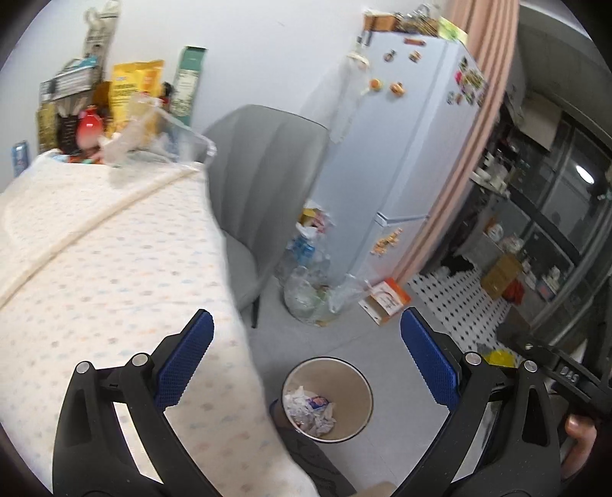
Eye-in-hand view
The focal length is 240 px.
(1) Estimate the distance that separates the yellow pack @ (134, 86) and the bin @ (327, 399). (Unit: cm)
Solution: approx 118.7cm
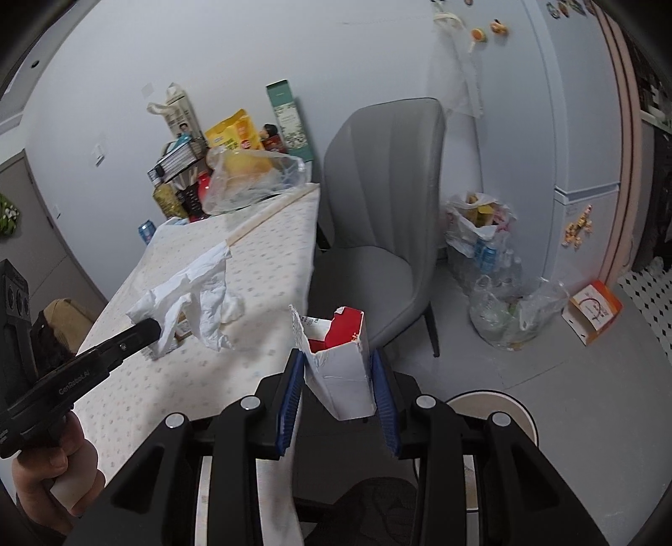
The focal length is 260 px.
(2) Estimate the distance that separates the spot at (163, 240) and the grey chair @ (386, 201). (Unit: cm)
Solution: approx 64.5cm
